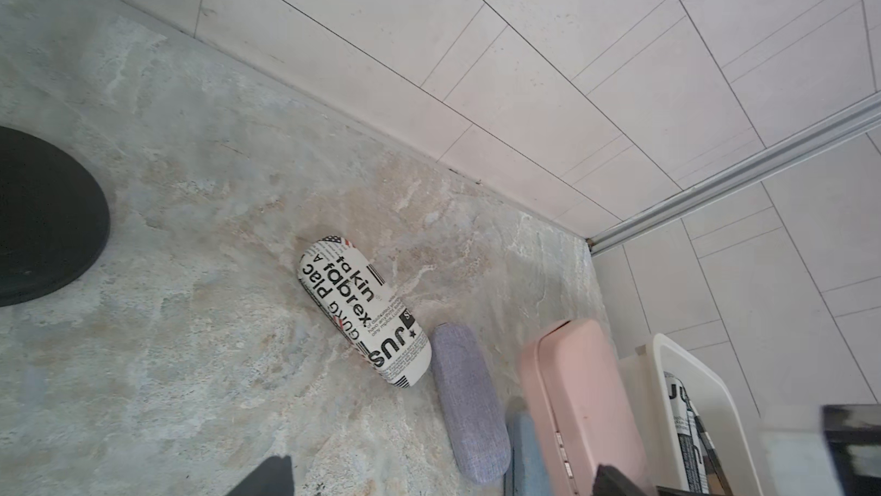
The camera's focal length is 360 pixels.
### Estimate how far from the lens the light blue case at (526, 482) is. Measure in centimeters. Answer in a sentence.
The camera is separated from the light blue case at (526, 482) by 39.5 cm.

### Confirm or deny: the lavender case at (469, 403) is wider than 3 cm. Return a boolean.
True

### Checking: how far is the lavender case at (469, 403) from my camera right now? Measure in centimeters. Answer in a sentence.
The range from the camera to the lavender case at (469, 403) is 37.6 cm.

### How far is it from the light blue case at (526, 482) over to the newspaper-print case at (364, 314)? Measure in centimeters. Answer in a sentence.
The newspaper-print case at (364, 314) lies at a distance from the light blue case at (526, 482) of about 24.9 cm.

### how far away is the newspaper-print case at (364, 314) from the camera in this shot
Measure in centimeters. Answer in a sentence.
The image puts the newspaper-print case at (364, 314) at a depth of 33.6 cm.

